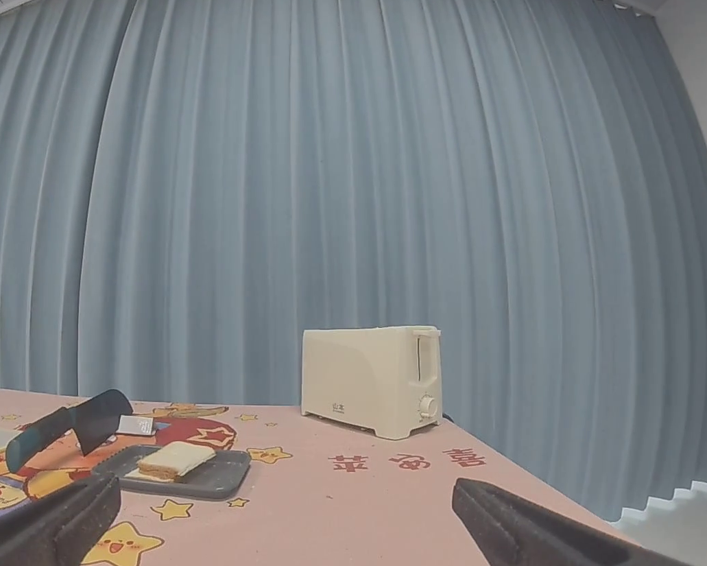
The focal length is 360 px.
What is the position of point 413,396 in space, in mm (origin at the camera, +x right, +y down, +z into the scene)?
(89, 162, 507)

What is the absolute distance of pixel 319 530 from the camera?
0.24m

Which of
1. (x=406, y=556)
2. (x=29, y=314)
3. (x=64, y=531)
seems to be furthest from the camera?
(x=29, y=314)

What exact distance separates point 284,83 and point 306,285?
0.82 meters

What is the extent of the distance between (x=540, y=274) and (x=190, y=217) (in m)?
1.33

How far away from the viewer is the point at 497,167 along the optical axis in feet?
4.44

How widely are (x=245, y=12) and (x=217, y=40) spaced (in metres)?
0.21

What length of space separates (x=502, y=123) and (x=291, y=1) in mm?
1079

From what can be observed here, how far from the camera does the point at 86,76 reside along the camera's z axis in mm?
1241

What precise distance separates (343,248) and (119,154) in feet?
3.19

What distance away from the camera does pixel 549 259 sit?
134.1 centimetres

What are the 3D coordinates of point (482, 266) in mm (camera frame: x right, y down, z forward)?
(476, -63, 1311)

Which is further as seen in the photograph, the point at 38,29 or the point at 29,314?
the point at 38,29

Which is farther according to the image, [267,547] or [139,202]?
[139,202]

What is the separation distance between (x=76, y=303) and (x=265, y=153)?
0.93 meters

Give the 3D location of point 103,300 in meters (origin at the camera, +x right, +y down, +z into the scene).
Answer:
(-0.918, 0.053, 1.120)

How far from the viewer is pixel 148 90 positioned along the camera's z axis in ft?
4.08

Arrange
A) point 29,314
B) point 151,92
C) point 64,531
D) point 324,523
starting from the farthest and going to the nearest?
point 151,92
point 29,314
point 324,523
point 64,531

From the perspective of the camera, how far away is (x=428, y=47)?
4.574ft

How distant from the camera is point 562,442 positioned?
1274 mm

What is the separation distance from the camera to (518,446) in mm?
1251

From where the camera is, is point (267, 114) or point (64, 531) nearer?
point (64, 531)

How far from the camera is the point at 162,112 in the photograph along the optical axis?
4.105 feet
